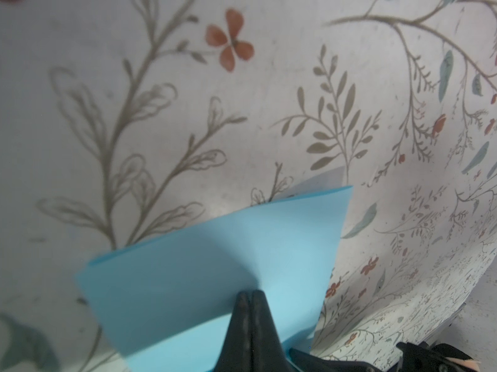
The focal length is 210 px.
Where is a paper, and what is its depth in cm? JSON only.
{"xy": [198, 273], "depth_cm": 7.6}
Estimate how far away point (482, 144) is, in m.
0.159
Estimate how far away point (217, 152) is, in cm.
6.3
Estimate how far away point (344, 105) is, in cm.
7.9
